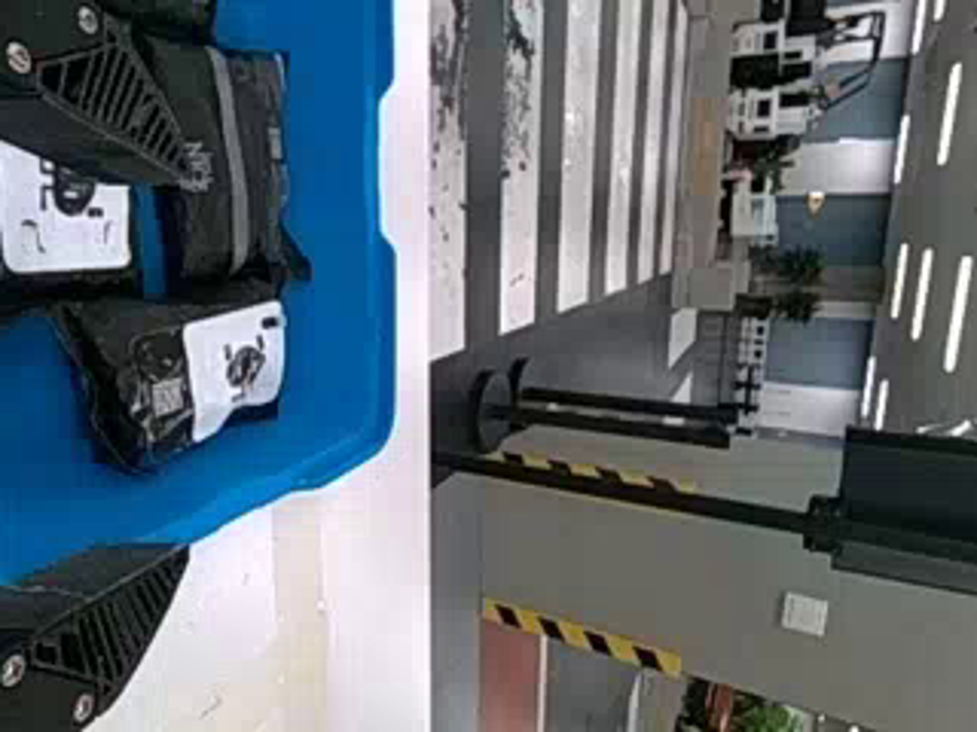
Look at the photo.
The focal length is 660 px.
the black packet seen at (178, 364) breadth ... 2.5in
